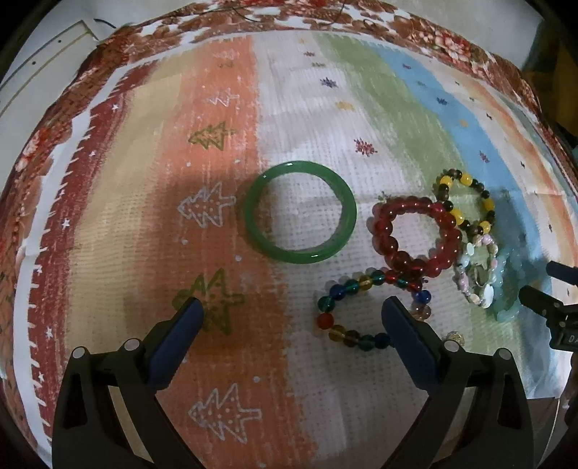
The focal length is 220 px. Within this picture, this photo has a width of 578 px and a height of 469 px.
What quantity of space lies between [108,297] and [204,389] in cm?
9.1

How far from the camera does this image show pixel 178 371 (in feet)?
0.324

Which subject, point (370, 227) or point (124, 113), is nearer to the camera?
point (370, 227)

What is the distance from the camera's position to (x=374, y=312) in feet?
0.397

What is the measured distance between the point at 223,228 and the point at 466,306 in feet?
0.605

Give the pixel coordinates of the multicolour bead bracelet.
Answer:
[346,310]

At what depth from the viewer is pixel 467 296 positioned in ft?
0.412

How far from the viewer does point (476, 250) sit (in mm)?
142

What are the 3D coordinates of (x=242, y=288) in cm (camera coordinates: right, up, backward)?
(-2.9, -2.9, -12.3)

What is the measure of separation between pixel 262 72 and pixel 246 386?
0.314m

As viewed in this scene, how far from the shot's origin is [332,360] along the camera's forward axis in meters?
0.108

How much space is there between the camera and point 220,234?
0.136m

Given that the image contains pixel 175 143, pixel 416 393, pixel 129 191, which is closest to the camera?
pixel 416 393

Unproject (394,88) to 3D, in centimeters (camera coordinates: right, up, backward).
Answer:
(14.1, 20.9, -23.2)

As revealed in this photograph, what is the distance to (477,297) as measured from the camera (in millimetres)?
121

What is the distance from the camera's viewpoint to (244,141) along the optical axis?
0.168 meters

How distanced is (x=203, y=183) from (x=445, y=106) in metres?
0.350

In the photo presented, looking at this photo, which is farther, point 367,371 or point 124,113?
point 124,113
